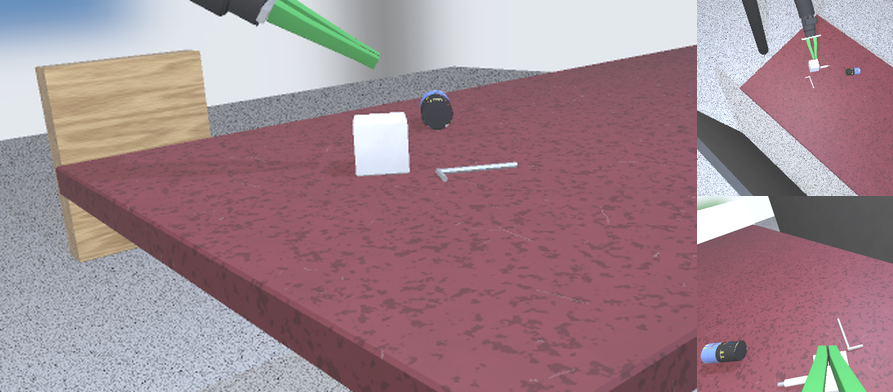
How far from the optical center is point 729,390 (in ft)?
0.782

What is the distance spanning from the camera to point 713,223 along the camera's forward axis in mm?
1021

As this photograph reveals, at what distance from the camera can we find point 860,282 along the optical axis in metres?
0.336

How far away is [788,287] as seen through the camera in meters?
0.401

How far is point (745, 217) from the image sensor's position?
1090 mm

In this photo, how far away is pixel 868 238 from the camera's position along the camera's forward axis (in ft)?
1.924

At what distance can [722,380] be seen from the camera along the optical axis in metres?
0.255

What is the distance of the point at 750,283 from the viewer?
1.554ft

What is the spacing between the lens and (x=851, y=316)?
269mm

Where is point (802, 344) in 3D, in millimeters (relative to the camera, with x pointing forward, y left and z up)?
(257, -14, -89)

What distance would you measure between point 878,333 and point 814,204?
75.3 centimetres

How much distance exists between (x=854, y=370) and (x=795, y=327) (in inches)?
5.14

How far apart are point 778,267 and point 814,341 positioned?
1.029ft

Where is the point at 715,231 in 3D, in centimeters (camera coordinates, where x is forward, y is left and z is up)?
(104.2, 50.5, 40.5)

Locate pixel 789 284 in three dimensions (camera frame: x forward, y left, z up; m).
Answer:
(0.412, 0.014, 0.026)
